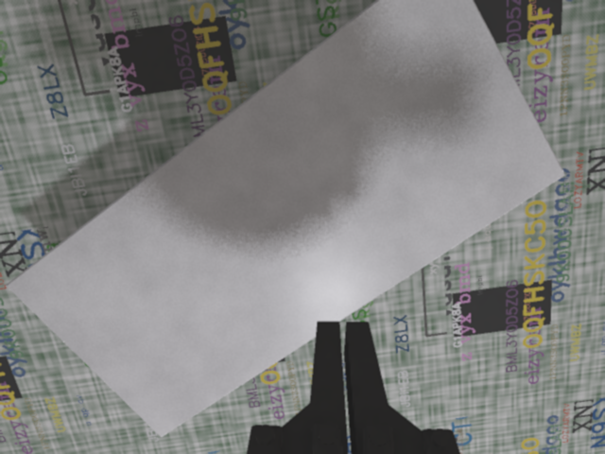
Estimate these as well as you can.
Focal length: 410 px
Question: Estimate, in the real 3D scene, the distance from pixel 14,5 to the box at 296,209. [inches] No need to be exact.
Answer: Looks like 7 inches.

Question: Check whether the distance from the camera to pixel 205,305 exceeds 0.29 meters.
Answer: no

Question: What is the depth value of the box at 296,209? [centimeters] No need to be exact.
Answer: The depth is 19 centimeters.

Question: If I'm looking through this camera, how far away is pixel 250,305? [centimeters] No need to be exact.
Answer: Approximately 20 centimeters.

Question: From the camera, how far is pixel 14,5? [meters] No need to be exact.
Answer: I'd estimate 0.20 meters.

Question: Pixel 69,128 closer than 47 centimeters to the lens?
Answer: yes

